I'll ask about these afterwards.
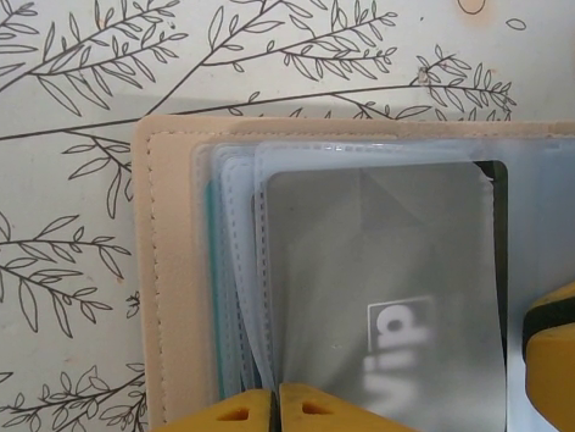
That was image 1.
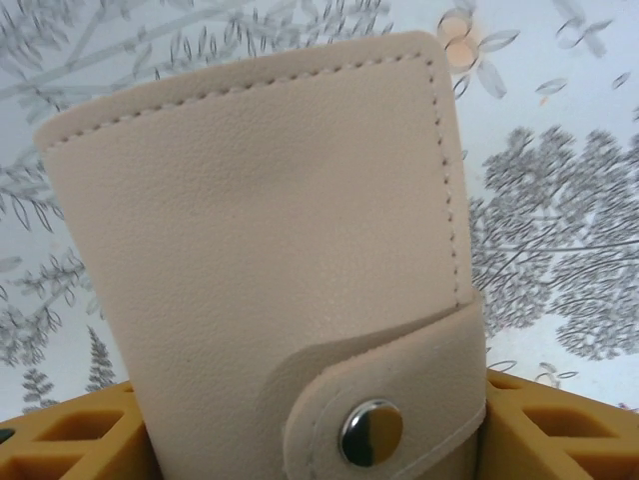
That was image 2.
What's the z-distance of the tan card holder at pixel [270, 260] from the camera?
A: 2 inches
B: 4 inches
A
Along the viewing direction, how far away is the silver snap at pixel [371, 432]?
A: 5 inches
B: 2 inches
B
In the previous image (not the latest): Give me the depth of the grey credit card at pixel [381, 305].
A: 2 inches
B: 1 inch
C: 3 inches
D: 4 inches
D
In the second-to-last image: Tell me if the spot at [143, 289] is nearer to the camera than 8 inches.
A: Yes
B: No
A
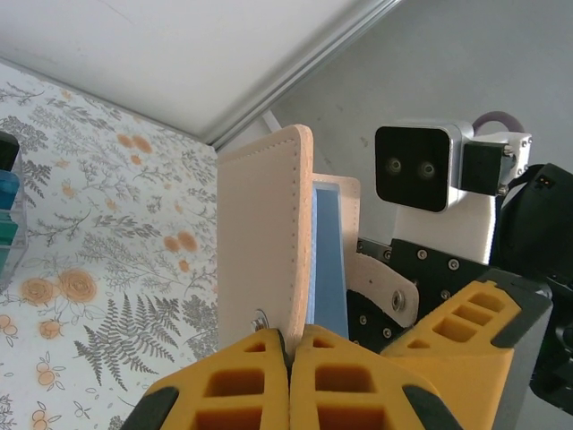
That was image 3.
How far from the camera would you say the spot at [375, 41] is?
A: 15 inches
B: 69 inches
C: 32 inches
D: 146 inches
C
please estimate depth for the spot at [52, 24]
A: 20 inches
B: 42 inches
A
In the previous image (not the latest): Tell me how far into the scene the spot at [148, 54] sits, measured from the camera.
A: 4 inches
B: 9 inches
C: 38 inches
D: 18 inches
A
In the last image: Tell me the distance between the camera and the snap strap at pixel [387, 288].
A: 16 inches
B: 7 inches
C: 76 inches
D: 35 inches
B
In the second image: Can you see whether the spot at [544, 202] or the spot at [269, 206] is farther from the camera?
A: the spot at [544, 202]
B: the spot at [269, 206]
A
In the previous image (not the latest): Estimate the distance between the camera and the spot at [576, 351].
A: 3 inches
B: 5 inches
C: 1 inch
B
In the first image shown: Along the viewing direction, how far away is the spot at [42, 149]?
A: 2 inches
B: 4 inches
B
